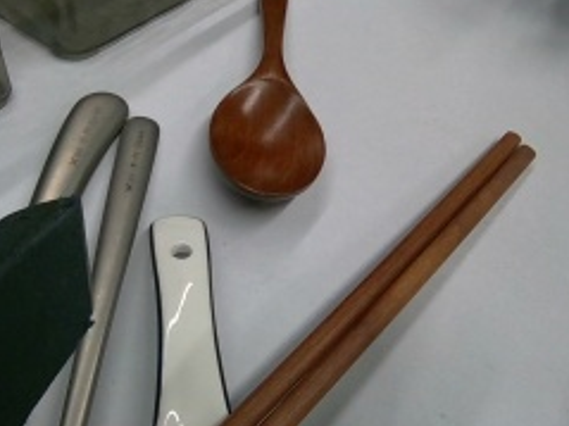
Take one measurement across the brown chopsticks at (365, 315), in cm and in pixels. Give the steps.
Real span: about 1.4 cm
Edge pixels: (348, 298), (382, 331)
Span in the image = sqrt((382 - 348)^2 + (331 - 298)^2) = 47 px
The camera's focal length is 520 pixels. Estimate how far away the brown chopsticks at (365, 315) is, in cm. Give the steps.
Depth = focal length * real span / span in the image = 520 * 1.4 / 47 = 15.5 cm
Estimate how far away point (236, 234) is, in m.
0.172
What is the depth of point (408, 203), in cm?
19.5
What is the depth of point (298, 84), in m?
0.230
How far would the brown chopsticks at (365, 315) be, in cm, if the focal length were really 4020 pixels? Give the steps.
Depth = focal length * real span / span in the image = 4020 * 1.4 / 47 = 119.7 cm
